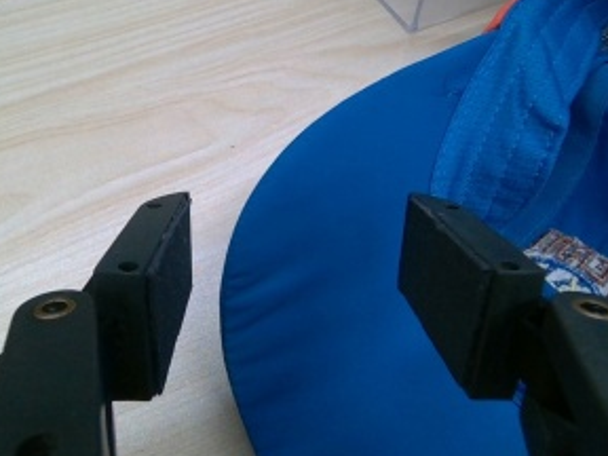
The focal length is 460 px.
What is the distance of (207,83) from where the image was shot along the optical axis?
0.625ft

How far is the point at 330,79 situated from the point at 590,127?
0.313ft

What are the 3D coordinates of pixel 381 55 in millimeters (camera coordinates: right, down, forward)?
(33, -75, 203)

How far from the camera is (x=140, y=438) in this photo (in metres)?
0.123

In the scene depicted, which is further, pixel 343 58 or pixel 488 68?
pixel 343 58

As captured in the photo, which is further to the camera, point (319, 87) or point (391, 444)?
point (319, 87)

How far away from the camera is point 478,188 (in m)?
0.138

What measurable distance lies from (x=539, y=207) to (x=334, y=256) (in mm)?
73

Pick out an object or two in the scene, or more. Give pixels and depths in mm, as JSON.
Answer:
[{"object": "brim", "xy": [328, 378], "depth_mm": 126}]

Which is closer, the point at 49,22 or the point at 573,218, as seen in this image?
the point at 573,218

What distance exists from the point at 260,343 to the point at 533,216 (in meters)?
0.096

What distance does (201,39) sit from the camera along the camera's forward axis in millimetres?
204

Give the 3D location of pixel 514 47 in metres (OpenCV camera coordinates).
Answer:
(0.061, -0.053, 0.139)

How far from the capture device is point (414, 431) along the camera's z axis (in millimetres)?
112

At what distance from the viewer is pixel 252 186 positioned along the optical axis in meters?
0.166

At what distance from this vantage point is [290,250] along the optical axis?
0.406 ft

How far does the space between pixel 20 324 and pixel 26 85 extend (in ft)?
0.530

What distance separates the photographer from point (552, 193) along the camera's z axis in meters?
0.156
